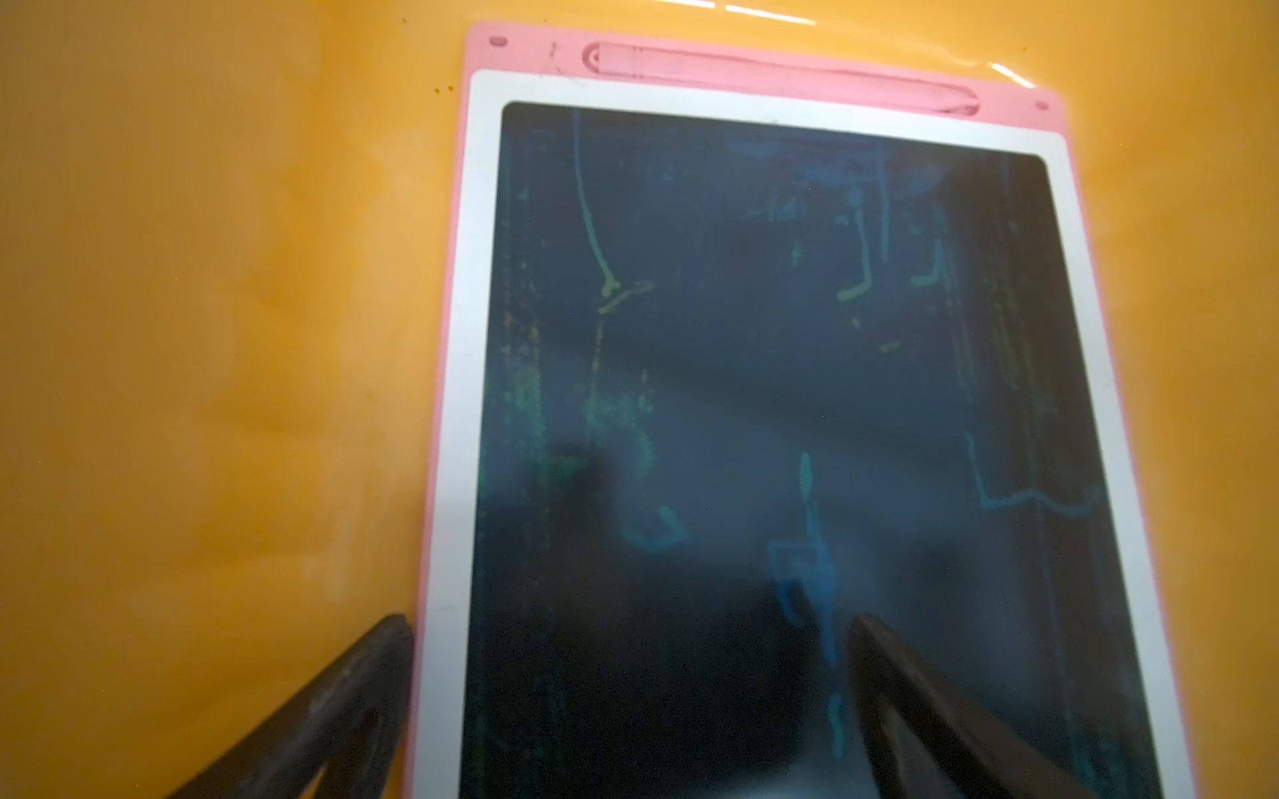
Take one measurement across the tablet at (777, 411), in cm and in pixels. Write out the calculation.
Real size ≈ 18.4 cm
Opposite edges: (436, 411), (1120, 411)
Size in the image = 1120 - 436 = 684 px
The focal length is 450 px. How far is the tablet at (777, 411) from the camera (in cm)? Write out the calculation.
Distance from the camera = focal length * real size / size in the image = 450 * 18.4 / 684 = 12.1 cm
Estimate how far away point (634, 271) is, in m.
0.11
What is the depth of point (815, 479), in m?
0.11
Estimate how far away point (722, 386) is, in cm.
11.2
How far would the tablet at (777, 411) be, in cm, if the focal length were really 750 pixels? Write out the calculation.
Distance from the camera = focal length * real size / size in the image = 750 * 18.4 / 684 = 20.2 cm
